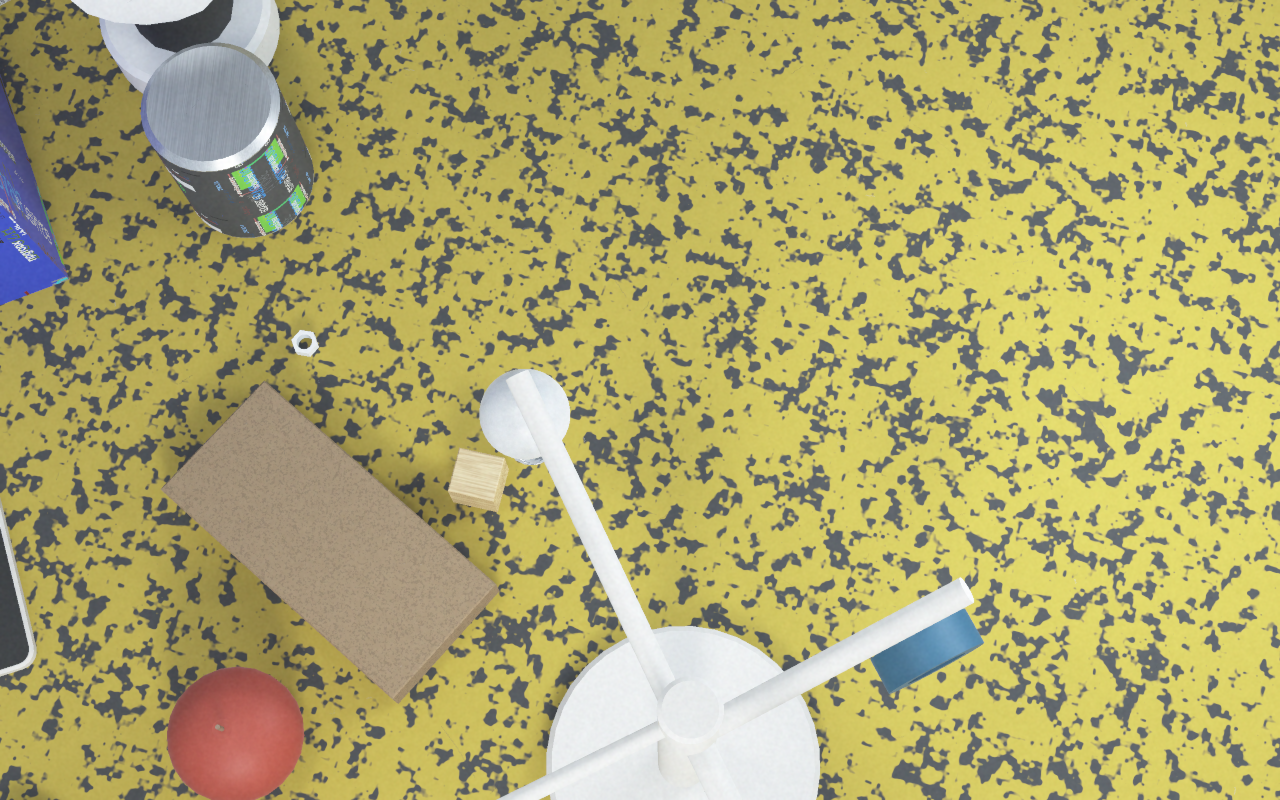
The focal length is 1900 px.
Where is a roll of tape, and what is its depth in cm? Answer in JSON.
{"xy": [927, 651], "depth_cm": 91.5}
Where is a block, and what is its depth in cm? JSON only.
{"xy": [478, 479], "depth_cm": 103.1}
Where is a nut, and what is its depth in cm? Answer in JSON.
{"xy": [302, 336], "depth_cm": 108.1}
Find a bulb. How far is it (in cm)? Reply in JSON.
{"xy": [511, 421], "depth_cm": 88.0}
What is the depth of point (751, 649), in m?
1.022
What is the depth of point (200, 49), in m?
1.012
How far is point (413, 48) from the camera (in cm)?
113.1
